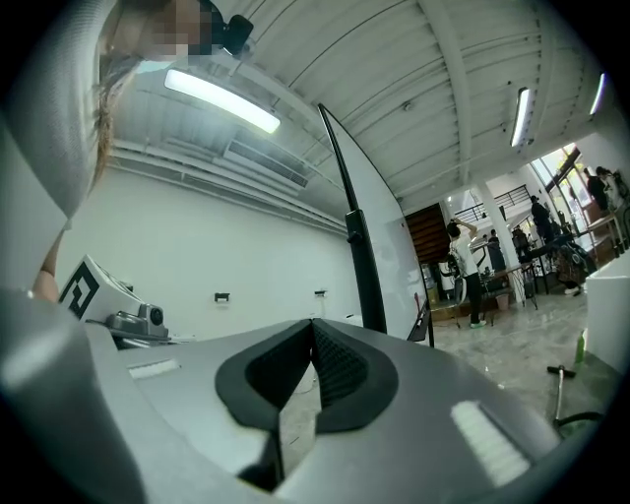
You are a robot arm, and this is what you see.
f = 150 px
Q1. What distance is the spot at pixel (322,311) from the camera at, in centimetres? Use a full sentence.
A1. The depth of the spot at pixel (322,311) is 262.4 cm.

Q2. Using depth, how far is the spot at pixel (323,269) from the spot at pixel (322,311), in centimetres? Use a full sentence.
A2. The estimated distance from the spot at pixel (322,311) to the spot at pixel (323,269) is 85.6 cm.

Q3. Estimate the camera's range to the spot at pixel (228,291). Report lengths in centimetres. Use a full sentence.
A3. The depth of the spot at pixel (228,291) is 169.3 cm.

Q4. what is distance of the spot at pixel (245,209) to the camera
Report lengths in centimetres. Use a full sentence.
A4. The z-distance from the camera to the spot at pixel (245,209) is 227.2 cm.

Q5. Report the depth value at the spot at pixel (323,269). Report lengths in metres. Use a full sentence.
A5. The range from the camera to the spot at pixel (323,269) is 3.050 m.

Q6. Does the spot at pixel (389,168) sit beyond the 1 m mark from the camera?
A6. yep

